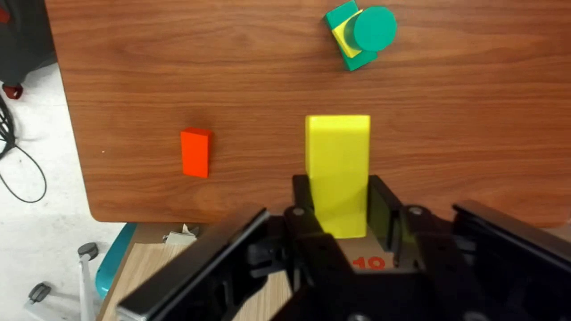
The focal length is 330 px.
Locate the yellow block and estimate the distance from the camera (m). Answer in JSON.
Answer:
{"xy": [338, 174], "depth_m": 0.161}

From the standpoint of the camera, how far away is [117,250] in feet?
1.59

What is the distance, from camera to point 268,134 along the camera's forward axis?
37.6 cm

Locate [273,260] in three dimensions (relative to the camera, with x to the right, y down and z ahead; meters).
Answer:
(-0.005, 0.036, 0.119)

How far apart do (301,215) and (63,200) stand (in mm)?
1440

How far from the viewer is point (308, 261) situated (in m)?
0.09

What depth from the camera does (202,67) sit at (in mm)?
357

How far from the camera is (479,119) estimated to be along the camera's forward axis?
1.163ft

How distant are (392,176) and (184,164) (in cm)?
24.2

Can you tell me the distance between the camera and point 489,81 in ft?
1.12

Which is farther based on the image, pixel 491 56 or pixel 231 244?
pixel 491 56

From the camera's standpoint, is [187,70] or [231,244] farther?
[187,70]

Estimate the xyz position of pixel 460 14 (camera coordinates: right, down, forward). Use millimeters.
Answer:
(172, -145, 323)

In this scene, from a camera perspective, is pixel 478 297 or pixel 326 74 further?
pixel 326 74

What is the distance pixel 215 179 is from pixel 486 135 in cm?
31.2

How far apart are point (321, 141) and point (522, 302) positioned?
0.10m

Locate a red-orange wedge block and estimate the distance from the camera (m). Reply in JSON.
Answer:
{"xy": [195, 152], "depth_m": 0.368}

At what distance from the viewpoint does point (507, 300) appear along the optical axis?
10.6 cm

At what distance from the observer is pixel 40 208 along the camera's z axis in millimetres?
1289
